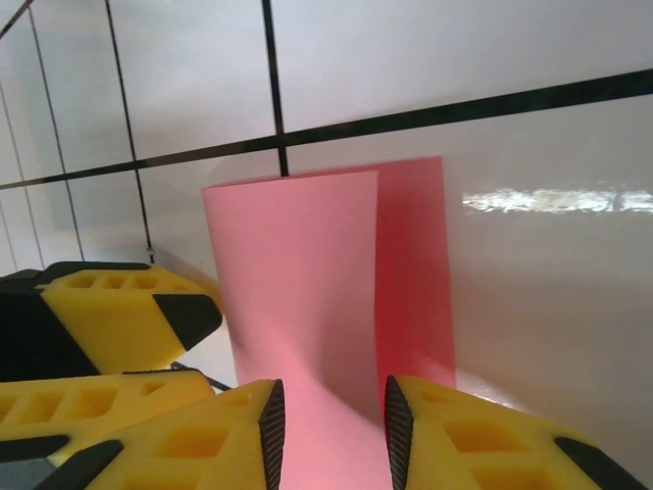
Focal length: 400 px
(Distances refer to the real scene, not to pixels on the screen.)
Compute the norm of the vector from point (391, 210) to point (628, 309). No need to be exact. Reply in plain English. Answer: They're about 5 cm apart.
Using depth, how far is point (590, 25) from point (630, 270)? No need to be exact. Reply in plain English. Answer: I get 4 cm.
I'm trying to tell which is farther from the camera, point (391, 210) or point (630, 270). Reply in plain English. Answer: Point (391, 210) is the farther one.
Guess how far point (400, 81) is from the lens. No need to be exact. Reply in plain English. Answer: Approximately 9 cm.
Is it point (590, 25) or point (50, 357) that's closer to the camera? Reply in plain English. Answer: Point (590, 25) is closer.
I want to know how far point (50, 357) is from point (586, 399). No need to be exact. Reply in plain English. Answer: The distance is about 18 cm.
